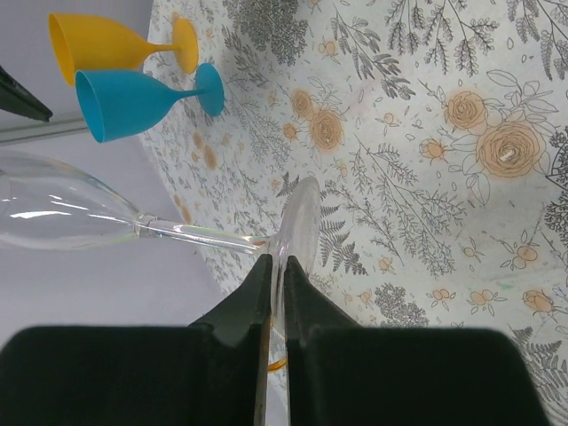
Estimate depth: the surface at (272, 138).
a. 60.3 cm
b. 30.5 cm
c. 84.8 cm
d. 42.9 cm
d
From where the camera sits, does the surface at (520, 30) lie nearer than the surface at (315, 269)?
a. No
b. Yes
b
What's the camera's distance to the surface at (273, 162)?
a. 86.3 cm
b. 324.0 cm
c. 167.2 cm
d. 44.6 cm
d
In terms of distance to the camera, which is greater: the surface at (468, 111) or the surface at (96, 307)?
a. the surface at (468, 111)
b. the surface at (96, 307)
b
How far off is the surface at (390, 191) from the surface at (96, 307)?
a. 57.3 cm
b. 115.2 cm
a
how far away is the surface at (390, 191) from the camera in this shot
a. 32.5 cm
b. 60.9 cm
a
